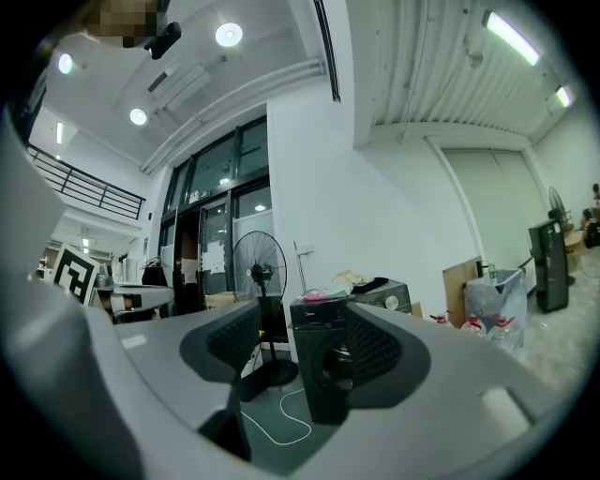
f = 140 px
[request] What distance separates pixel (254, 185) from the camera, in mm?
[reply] About 2271 mm.
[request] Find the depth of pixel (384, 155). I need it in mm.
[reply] About 1457 mm.
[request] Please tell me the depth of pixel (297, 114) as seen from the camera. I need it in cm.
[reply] About 199.5 cm.
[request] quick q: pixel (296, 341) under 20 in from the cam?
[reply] Nope.
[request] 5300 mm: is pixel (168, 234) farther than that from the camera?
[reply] Nope.
